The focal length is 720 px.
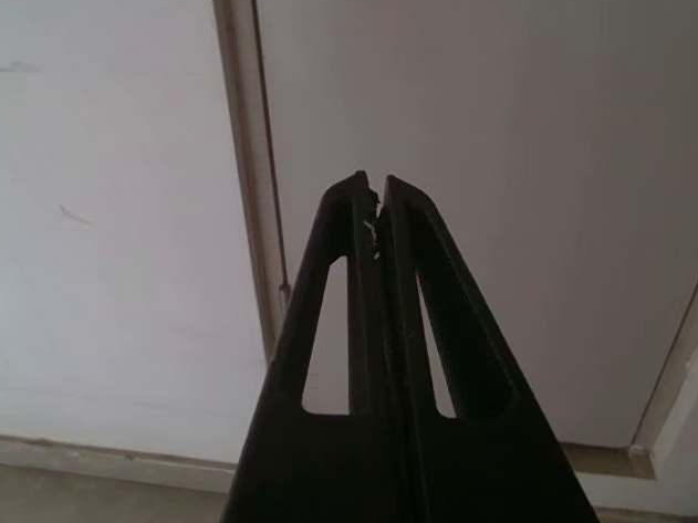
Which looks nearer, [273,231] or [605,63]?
[605,63]

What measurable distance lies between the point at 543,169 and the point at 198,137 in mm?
370

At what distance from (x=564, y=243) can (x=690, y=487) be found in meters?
0.49

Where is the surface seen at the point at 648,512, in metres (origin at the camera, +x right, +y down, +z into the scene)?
(0.457, 0.383, 1.152)

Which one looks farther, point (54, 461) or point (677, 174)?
point (54, 461)

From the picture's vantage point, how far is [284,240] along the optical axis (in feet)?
2.96

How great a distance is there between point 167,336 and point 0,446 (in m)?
0.50

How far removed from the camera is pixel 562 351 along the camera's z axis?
0.97 m

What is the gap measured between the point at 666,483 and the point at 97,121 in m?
0.93

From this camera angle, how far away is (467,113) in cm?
74.6

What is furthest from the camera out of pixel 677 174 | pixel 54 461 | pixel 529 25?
pixel 54 461

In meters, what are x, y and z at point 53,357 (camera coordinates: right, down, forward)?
(-0.448, 0.145, 1.086)

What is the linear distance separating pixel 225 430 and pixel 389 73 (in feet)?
2.21

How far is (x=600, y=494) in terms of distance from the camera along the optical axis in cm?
112.7

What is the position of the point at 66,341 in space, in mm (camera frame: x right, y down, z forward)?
(-413, 116, 1050)

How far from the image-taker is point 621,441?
109.8 centimetres

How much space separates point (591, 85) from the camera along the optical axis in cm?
70.8

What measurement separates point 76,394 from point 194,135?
1.897ft

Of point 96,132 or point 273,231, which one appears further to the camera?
point 273,231

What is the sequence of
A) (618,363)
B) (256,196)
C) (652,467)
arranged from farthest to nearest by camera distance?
(652,467), (618,363), (256,196)

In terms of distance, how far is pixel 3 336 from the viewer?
106.8 centimetres

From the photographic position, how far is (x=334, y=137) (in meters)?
0.79

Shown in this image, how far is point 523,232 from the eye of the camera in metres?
0.84
